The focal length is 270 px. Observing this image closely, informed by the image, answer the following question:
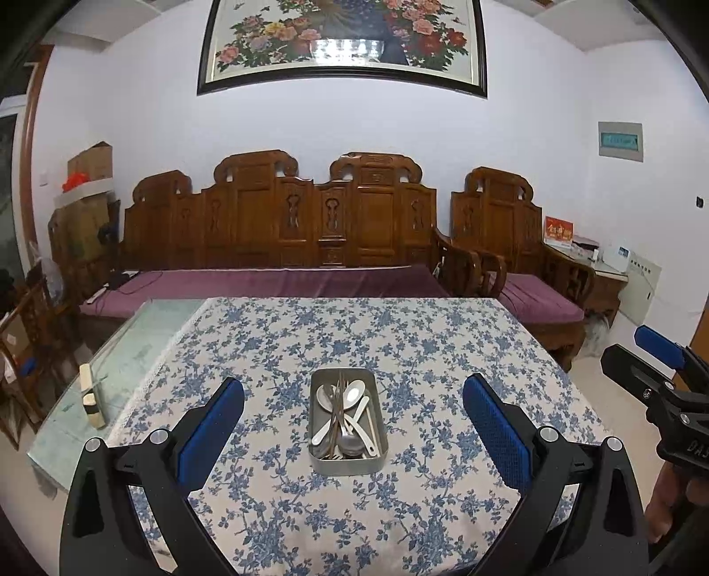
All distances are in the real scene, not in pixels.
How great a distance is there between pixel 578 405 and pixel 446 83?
5.609ft

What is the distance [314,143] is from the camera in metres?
1.34

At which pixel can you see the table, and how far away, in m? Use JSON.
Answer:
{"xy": [275, 337], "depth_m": 0.698}

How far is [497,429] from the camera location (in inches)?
3.07

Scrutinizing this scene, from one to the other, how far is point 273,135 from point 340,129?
38.6 centimetres

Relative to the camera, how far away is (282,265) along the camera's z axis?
59.04 inches

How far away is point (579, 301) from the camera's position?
1144mm

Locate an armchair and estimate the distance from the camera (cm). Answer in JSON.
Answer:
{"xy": [523, 248], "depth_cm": 152.1}

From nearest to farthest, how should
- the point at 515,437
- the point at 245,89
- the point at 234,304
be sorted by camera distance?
the point at 515,437 → the point at 234,304 → the point at 245,89

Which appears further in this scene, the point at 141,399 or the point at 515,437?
the point at 141,399

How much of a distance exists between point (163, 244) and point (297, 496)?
173.2 cm

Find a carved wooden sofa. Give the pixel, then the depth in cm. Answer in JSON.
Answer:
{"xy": [284, 231], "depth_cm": 146.3}

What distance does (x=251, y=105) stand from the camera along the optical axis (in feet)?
3.97

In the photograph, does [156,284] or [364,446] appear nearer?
[364,446]

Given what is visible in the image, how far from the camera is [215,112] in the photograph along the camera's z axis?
3.943 ft

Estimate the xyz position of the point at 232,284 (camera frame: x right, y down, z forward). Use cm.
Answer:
(-60.3, -8.3, 126.1)

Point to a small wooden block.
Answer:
[91,397]

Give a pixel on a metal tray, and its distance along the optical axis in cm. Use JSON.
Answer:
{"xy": [349, 465], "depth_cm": 35.1}

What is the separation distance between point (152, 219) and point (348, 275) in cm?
137.2

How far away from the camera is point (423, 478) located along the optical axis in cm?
35.9

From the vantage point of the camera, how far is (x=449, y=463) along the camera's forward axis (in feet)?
1.25

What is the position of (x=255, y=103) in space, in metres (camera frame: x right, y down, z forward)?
(-0.575, -1.161, 1.206)
